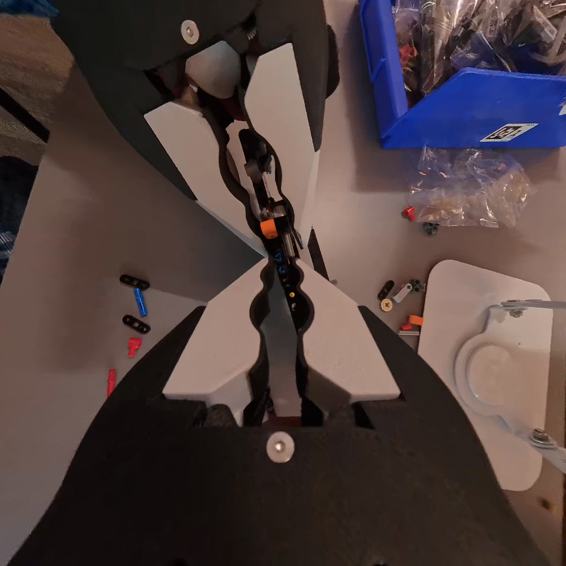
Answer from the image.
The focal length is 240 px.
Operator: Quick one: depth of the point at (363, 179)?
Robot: 0.259 metres
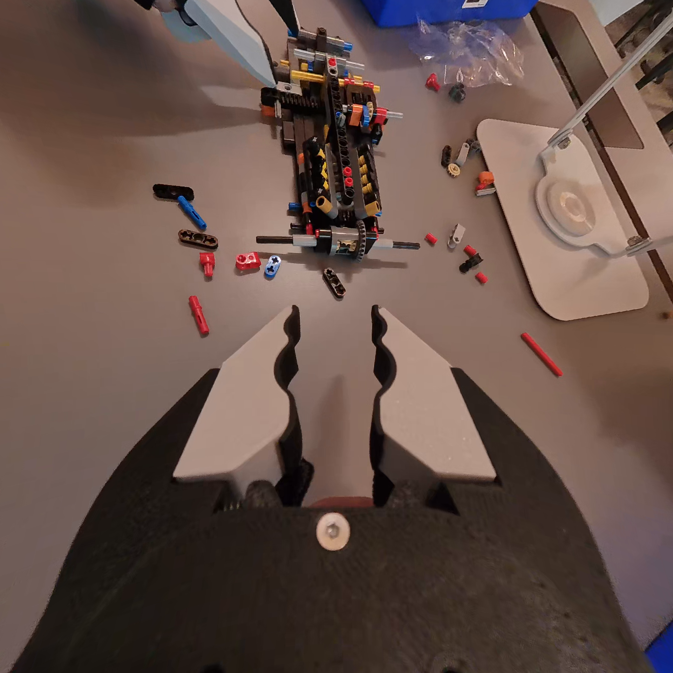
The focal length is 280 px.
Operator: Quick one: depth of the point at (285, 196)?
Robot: 0.211 metres
